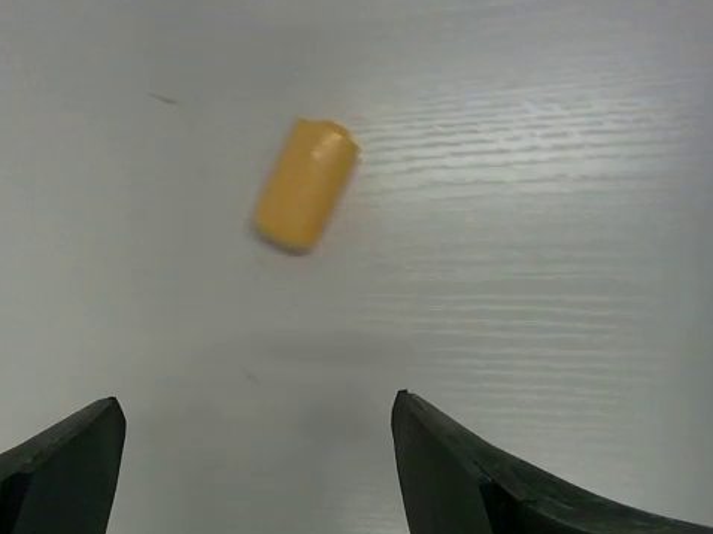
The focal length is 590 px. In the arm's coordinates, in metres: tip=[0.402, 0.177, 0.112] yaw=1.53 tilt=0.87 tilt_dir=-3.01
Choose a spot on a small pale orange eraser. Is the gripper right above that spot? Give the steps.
Small pale orange eraser: at (306, 185)
Spot straight below the gripper: (306, 378)
Gap right in the picture ≈ 0.004 m
Gap up in the picture ≈ 0.068 m
Picture right, in the arm's axes = (cos(yaw), sin(yaw)) = (cos(1.53), sin(1.53)) = (0.041, 0.999)
Picture up, in the arm's axes = (-sin(yaw), cos(yaw)) = (-0.999, 0.041)
Move = gap right · picture right + gap up · picture up = 0.004 · (0.041, 0.999) + 0.068 · (-0.999, 0.041) = (-0.068, 0.007) m
Target = tip + move = (0.402, 0.177) + (-0.068, 0.007) = (0.334, 0.184) m
Length of the move = √((-0.068)² + 0.007²) = 0.068 m
Lined up (within 0.02 m)? 0.068 ≥ 0.02, so no
